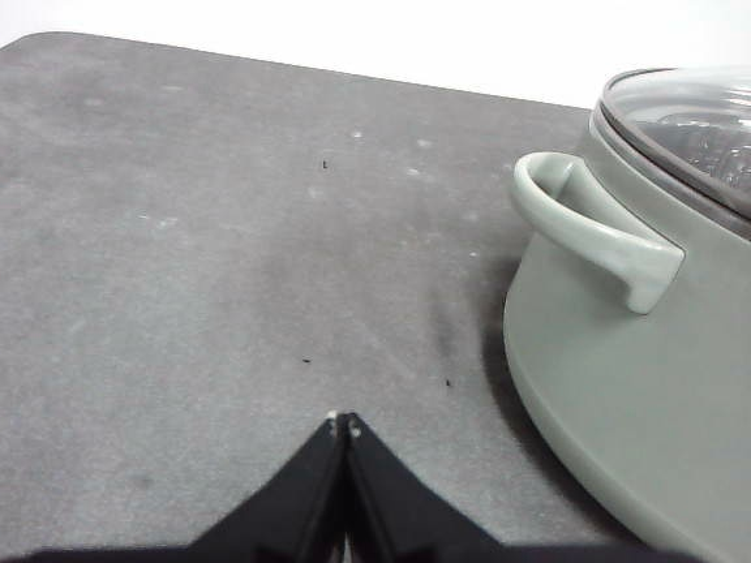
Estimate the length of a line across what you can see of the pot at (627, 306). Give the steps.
Real size ≈ 19.6 cm
Edge pixels: (627, 73), (627, 525)
Size in pixels = 525 − 73 = 452 px
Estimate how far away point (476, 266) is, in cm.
39.2
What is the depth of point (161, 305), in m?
0.313
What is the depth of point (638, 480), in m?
0.203
